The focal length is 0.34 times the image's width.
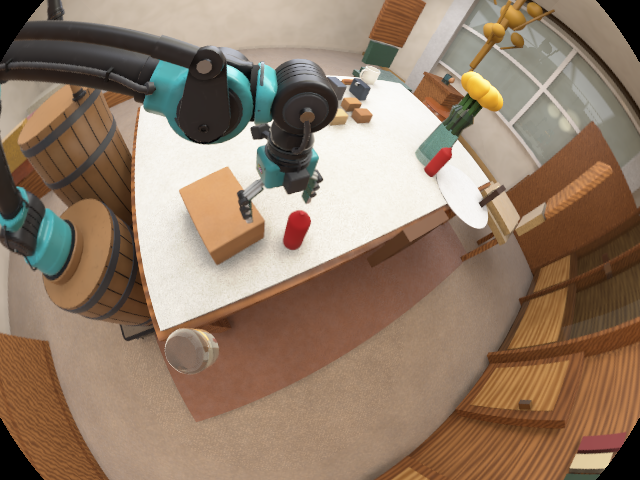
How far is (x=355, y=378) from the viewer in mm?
1104

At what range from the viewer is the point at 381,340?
1.238 meters

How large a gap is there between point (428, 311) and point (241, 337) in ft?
4.107

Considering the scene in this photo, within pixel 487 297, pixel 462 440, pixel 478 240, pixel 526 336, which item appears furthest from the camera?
pixel 478 240

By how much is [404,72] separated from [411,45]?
0.569 meters

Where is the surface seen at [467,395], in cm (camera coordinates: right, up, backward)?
(106.8, -112.6, -105.9)

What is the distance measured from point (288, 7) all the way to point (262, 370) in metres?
4.426

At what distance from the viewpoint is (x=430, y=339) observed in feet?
4.315

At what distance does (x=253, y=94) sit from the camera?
17.4 cm

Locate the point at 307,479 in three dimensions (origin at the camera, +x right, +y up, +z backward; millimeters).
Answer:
(-74, -1422, -747)

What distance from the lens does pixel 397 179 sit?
2.522ft

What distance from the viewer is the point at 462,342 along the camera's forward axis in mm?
1364

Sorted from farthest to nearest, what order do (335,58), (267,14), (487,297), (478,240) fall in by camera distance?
(335,58)
(267,14)
(478,240)
(487,297)

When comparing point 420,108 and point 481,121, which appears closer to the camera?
point 420,108

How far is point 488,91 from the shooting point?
46.0 cm

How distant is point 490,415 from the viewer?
2.394 feet

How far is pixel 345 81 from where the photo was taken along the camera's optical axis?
0.987 meters

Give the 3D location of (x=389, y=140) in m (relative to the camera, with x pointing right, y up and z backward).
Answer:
(0.305, 0.437, -0.869)

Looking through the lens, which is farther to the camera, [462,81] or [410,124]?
[410,124]

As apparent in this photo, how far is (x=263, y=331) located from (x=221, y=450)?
0.800m

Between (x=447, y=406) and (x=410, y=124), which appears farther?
(x=447, y=406)

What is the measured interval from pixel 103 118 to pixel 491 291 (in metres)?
2.865

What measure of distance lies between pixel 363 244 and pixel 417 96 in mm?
2960
